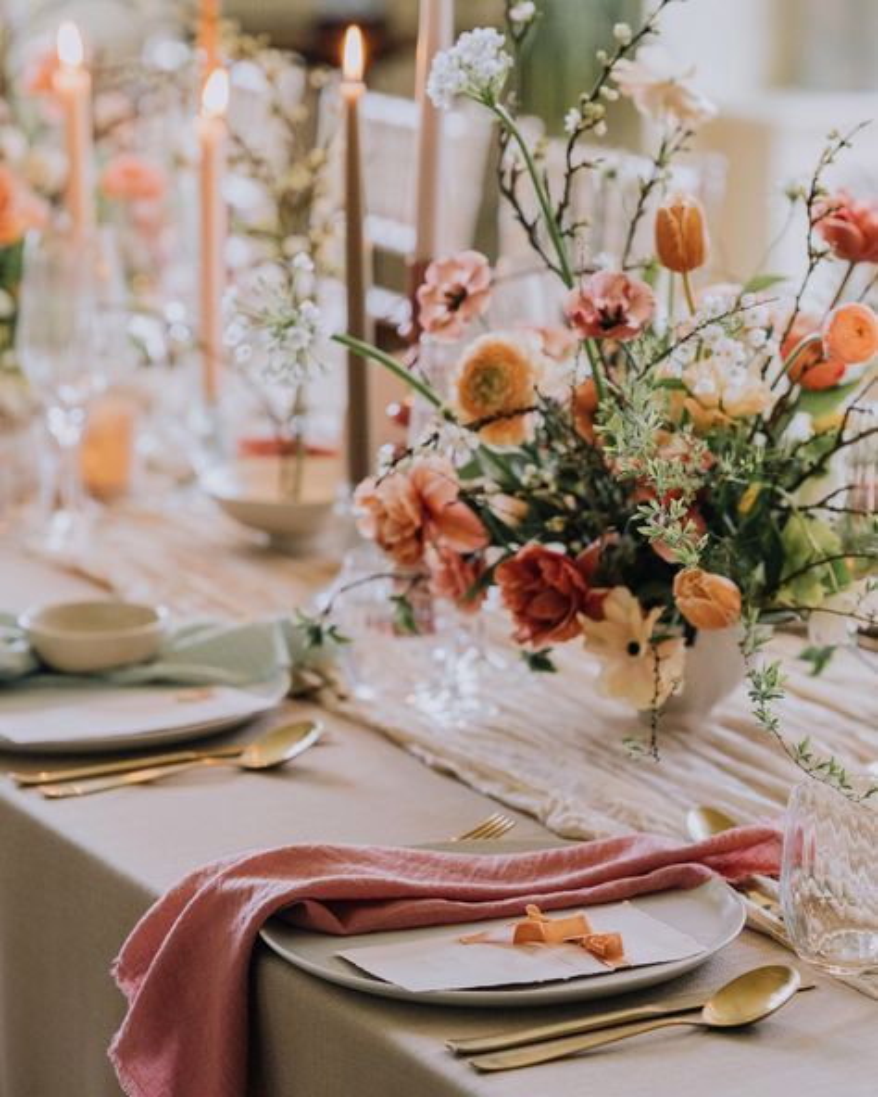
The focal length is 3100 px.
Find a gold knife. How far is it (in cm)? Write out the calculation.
Position in the image: (586, 1021)
Endpoints: (449, 1047), (812, 981)
Apparent size = sqrt((812 - 449)^2 + (1047 - 981)^2) = 369 px
Physical size ≈ 18.4 cm
Depth = focal length * physical size / apparent size = 3100 * 18.4 / 369 = 154.6 cm
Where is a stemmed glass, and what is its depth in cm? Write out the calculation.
Position in the image: (62, 362)
Endpoints: (50, 232), (69, 547)
Apparent size = sqrt((69 - 50)^2 + (547 - 232)^2) = 316 px
Physical size ≈ 26.5 cm
Depth = focal length * physical size / apparent size = 3100 * 26.5 / 316 = 260.0 cm
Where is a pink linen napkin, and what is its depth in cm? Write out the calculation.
Position in the image: (354, 899)
Endpoints: (126, 994), (771, 827)
Apparent size = sqrt((771 - 126)^2 + (994 - 827)^2) = 666 px
Physical size ≈ 35.8 cm
Depth = focal length * physical size / apparent size = 3100 * 35.8 / 666 = 166.6 cm
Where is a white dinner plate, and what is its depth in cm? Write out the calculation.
Position in the image: (673, 908)
Endpoints: (269, 945), (740, 931)
Apparent size = sqrt((740 - 269)^2 + (945 - 931)^2) = 471 px
Physical size ≈ 24.8 cm
Depth = focal length * physical size / apparent size = 3100 * 24.8 / 471 = 163.2 cm
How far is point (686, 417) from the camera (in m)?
1.909
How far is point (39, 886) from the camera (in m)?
1.868
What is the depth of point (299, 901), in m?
1.646
